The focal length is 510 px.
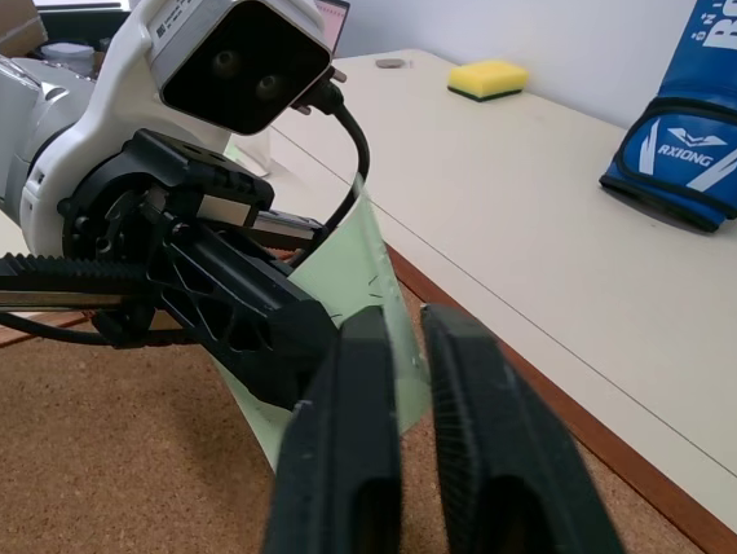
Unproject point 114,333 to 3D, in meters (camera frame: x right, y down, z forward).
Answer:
(-0.074, 0.016, 0.144)

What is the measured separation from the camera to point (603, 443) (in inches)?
10.08

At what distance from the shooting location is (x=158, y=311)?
149mm

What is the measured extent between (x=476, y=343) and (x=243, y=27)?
0.332 feet

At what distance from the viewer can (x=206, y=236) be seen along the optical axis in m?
0.133

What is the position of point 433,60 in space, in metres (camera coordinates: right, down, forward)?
(0.107, -0.360, 0.844)

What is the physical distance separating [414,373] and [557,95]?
2.387 ft

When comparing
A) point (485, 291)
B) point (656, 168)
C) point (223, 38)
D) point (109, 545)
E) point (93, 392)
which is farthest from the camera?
point (656, 168)

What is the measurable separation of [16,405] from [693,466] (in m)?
0.327

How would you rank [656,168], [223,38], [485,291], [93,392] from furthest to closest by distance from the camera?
[656,168] → [485,291] → [93,392] → [223,38]

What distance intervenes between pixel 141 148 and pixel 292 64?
0.049 meters

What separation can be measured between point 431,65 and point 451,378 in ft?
2.752

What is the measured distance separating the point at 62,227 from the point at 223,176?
5.3cm

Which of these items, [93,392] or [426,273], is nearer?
[93,392]

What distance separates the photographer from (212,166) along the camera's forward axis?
0.143 metres

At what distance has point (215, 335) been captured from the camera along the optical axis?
0.123 meters

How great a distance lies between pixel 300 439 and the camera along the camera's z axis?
64 mm

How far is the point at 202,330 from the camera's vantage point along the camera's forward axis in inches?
4.96

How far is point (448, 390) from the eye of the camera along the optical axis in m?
0.072

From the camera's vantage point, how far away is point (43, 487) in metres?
0.204

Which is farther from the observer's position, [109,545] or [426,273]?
[426,273]

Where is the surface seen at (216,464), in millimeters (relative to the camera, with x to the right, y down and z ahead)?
(-66, 81, 218)
